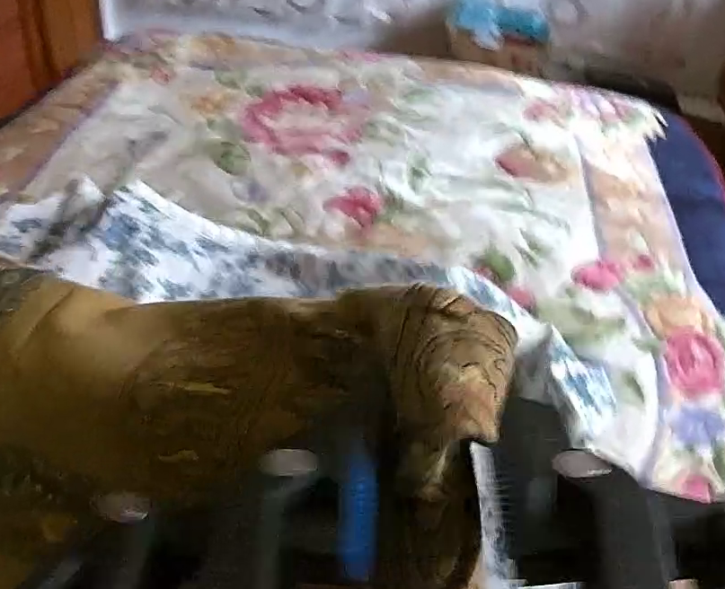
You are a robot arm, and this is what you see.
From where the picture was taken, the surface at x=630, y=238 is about 0.862 m away.
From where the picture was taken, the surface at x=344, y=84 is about 1.192 m away.
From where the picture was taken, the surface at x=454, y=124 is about 1.090 m away.
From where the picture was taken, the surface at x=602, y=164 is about 1.009 m away.
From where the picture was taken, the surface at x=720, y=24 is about 1.538 m away.
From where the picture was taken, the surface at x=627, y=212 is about 0.914 m away.
